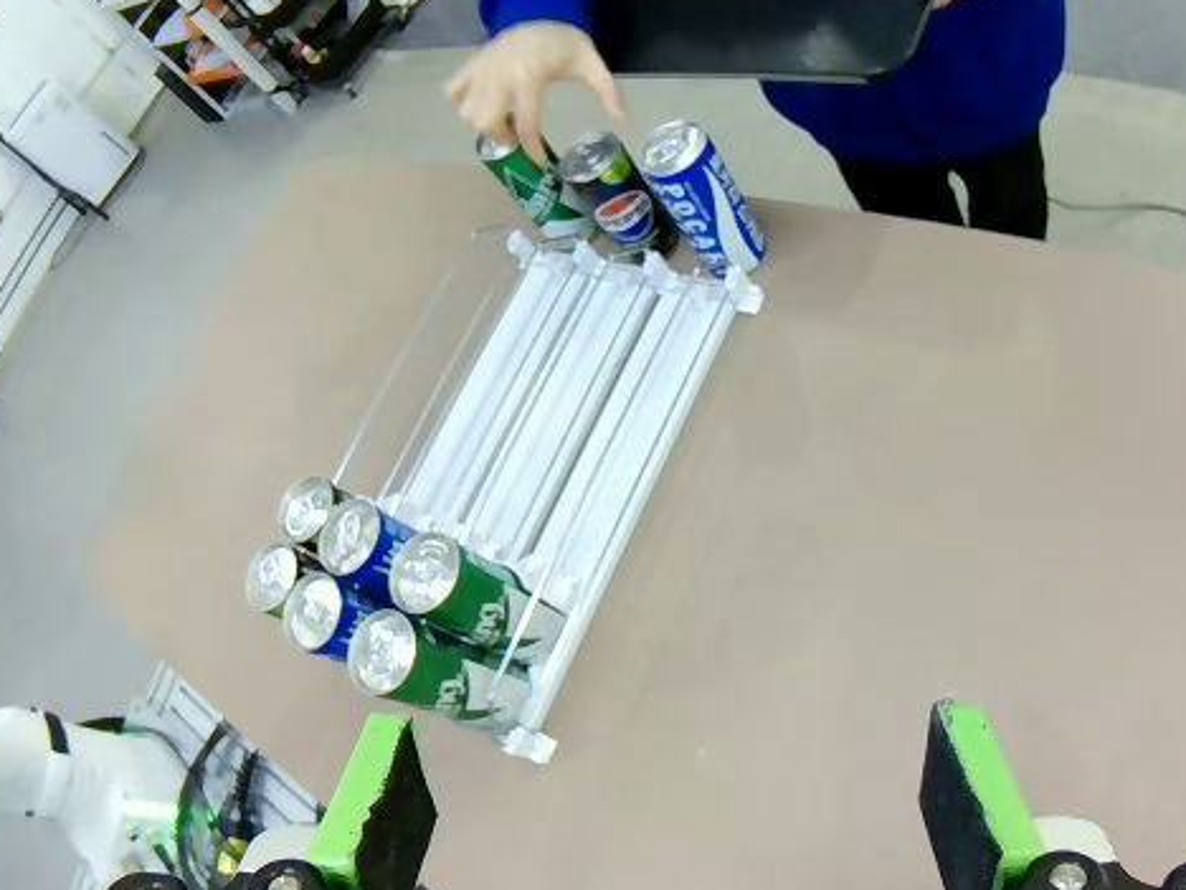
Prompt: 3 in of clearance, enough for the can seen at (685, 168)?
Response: yes

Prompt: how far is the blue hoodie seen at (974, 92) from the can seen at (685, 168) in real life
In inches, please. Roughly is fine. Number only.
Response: 17

